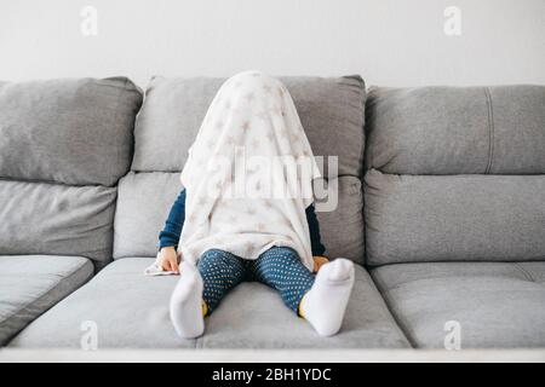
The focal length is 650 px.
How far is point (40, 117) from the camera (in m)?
1.722
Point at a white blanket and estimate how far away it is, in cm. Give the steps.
Pixel: (248, 173)
Edge pixels: (239, 255), (258, 71)
Size in the image = sqrt((258 - 239)^2 + (255 - 71)^2) = 185 px
True size ≈ 45.6 cm
Depth = focal length * true size / size in the image = 650 * 45.6 / 185 = 160.2 cm
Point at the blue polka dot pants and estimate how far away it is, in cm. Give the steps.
Pixel: (257, 270)
Edge pixels: (199, 271), (314, 276)
Size in the image = sqrt((314 - 199)^2 + (276 - 271)^2) = 115 px
True size ≈ 24.9 cm
Depth = focal length * true size / size in the image = 650 * 24.9 / 115 = 140.7 cm
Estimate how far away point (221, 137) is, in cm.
162.2
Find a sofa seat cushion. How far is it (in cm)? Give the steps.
Pixel: (228, 327)
Edge pixels: (28, 327), (399, 330)
Size in the image = sqrt((399 - 28)^2 + (330 - 327)^2) = 371 px
True size ≈ 74.5 cm
Depth = focal length * true size / size in the image = 650 * 74.5 / 371 = 130.5 cm
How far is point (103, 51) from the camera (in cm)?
200.8
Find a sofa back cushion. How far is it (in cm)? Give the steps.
Pixel: (182, 127)
Edge pixels: (121, 180), (363, 144)
Size in the image = sqrt((363 - 121)^2 + (180 - 144)^2) = 245 px
True size ≈ 65.2 cm
Depth = focal length * true size / size in the image = 650 * 65.2 / 245 = 173.0 cm
